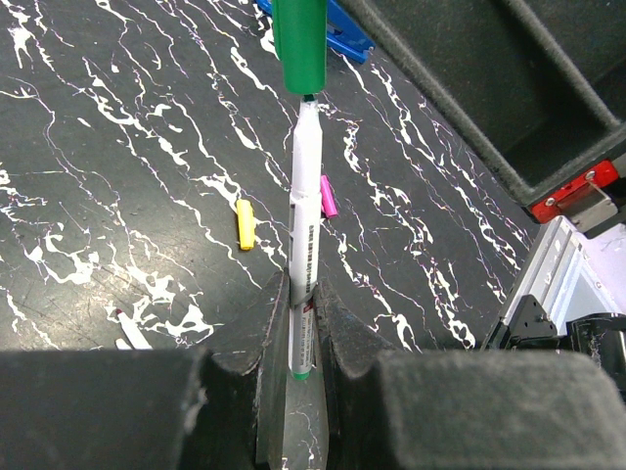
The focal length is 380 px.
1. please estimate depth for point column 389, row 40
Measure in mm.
81 mm
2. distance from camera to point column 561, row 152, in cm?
8.9 cm
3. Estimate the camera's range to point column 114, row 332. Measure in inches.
10.2 in
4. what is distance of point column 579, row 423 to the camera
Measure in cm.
3.0 cm
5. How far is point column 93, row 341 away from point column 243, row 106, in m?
0.244 m
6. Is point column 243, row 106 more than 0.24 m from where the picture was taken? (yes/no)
yes
